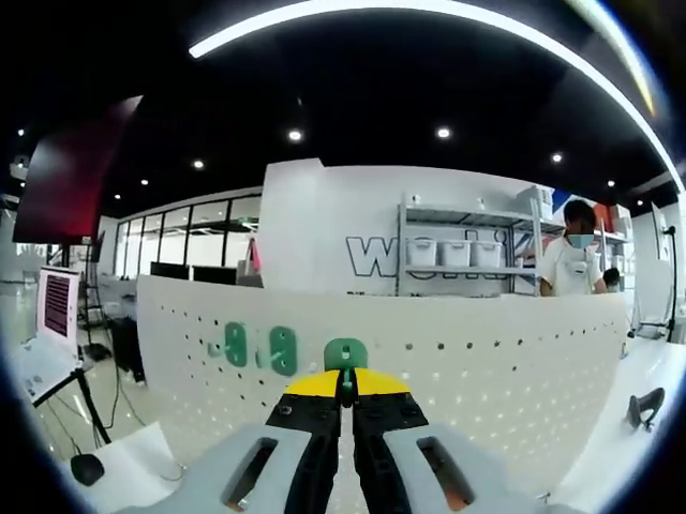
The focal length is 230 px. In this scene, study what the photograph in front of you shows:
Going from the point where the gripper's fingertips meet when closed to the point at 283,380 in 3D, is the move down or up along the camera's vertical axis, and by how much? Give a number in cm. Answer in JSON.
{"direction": "down", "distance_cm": 4.8}

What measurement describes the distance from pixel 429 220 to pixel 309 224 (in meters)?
1.345

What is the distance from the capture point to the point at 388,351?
0.165 metres

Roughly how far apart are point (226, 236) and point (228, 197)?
713 mm

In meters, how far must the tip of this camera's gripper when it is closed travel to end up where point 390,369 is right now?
0.051

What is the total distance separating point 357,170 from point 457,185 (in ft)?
4.225

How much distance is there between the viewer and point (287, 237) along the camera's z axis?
2551mm

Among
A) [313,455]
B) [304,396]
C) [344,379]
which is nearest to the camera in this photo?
[313,455]

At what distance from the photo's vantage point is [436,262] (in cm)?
202.0

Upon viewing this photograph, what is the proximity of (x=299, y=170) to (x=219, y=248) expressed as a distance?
2031mm

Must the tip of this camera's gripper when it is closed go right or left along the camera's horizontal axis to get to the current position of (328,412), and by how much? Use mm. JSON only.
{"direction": "left", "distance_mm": 18}

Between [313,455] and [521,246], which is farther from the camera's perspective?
[521,246]

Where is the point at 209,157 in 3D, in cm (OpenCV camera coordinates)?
(-219.6, -172.6, 286.2)

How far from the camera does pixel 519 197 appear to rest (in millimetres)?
2170

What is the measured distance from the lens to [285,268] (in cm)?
252.4

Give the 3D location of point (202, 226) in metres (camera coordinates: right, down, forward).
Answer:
(-2.691, -0.724, 3.578)

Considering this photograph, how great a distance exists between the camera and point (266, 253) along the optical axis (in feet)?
8.368

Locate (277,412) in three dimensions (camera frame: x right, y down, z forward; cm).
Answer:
(-2.4, 5.1, 6.3)

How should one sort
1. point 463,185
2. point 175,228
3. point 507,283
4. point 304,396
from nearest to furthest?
point 304,396 → point 507,283 → point 463,185 → point 175,228

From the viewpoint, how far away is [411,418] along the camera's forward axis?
0.061m

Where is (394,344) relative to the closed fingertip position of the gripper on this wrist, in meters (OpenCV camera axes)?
(0.026, 0.006, 0.037)

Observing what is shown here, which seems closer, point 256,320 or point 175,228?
point 256,320

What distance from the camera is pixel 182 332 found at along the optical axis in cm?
20.3

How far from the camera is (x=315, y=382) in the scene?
0.296 feet

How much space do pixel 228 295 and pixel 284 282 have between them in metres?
2.398

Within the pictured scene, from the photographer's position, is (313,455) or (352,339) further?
(352,339)

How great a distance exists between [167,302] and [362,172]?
9.128 feet
